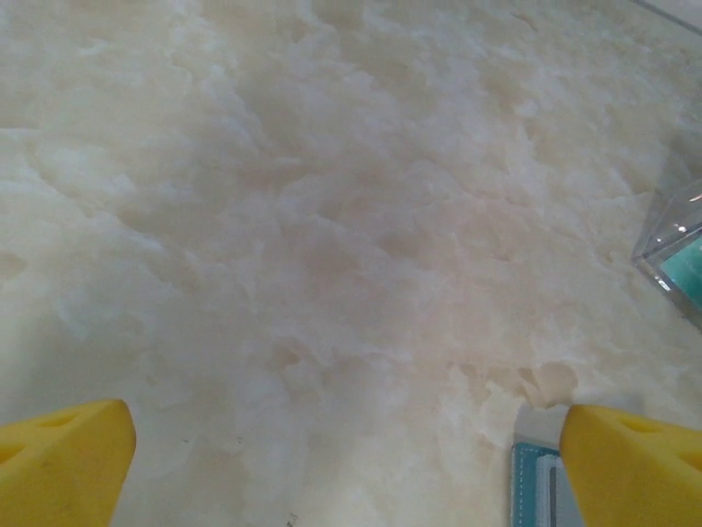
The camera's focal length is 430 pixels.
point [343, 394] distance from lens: 20 cm
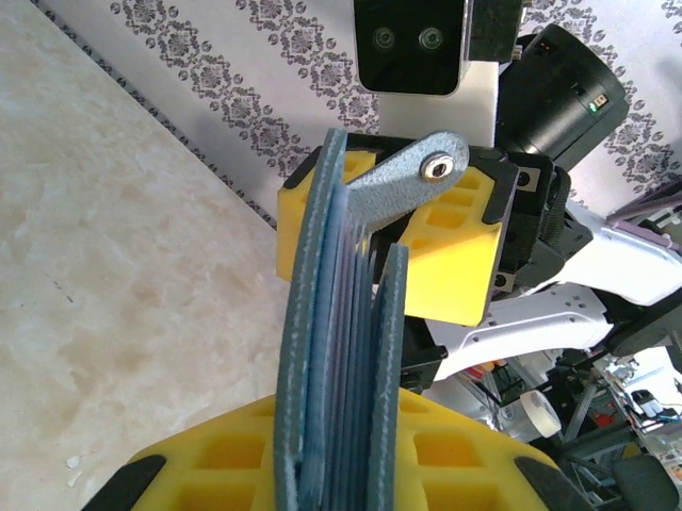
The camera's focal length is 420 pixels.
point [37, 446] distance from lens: 25 cm
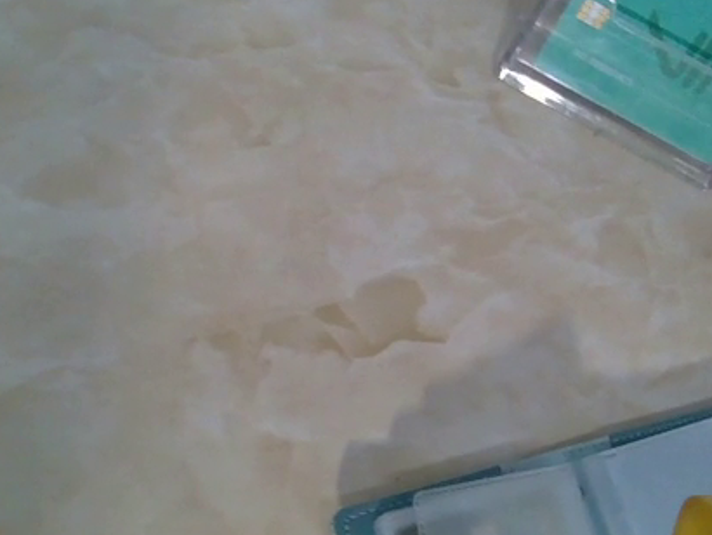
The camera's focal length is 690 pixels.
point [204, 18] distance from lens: 26 cm
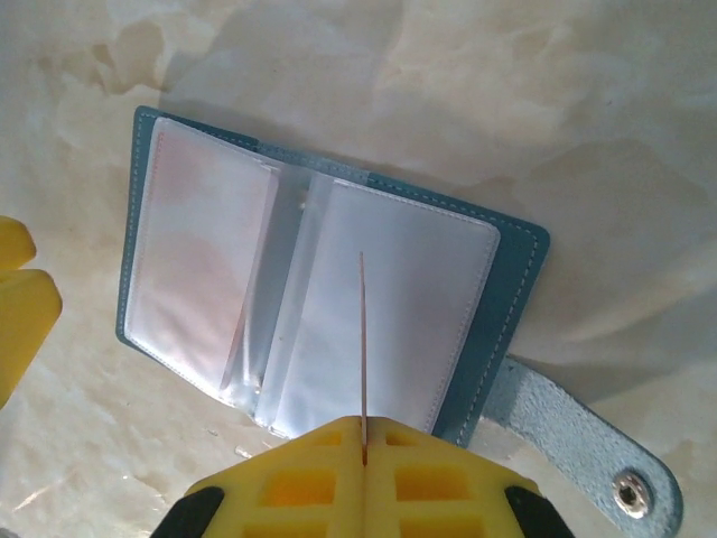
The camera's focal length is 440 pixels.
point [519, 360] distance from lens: 14 cm
